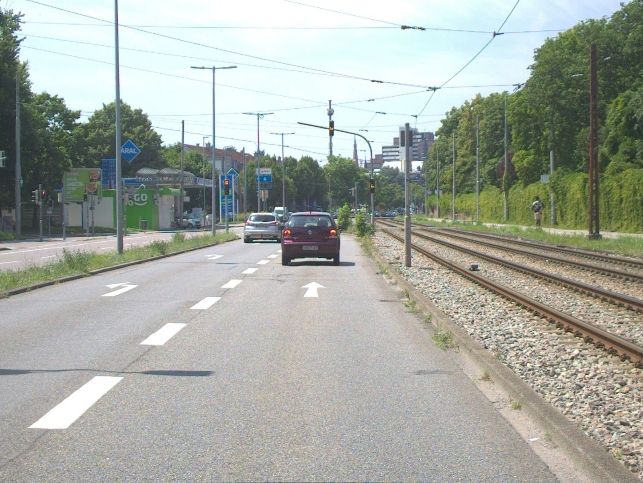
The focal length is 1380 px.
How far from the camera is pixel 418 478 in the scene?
25.3ft

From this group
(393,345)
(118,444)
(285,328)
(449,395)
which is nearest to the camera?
(118,444)

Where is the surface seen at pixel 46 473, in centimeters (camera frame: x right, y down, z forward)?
(-155, 130, 774)

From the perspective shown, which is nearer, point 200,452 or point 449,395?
point 200,452

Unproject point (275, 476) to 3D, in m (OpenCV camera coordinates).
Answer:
(-0.25, 1.29, 7.65)

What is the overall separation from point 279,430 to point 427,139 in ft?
86.6

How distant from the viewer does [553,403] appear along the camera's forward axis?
390 inches

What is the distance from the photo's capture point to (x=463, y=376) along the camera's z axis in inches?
479

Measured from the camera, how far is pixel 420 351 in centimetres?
1440

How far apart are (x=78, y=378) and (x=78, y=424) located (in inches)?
96.1

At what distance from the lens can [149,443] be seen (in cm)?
873

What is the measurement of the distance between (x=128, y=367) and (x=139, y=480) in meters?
5.27

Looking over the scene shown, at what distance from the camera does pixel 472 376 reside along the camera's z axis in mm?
12193

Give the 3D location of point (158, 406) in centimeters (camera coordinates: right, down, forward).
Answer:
(-121, 122, 1026)

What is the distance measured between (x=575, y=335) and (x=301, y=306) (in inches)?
254

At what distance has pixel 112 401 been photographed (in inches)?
415

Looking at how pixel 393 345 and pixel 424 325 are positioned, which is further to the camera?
pixel 424 325

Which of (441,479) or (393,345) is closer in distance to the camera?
(441,479)

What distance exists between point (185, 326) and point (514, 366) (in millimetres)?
6340

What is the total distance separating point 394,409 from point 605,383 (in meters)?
2.12

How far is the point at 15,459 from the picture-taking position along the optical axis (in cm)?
827

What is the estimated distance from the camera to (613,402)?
1015 cm

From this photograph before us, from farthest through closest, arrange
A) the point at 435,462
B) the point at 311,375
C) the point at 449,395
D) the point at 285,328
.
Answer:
the point at 285,328 → the point at 311,375 → the point at 449,395 → the point at 435,462
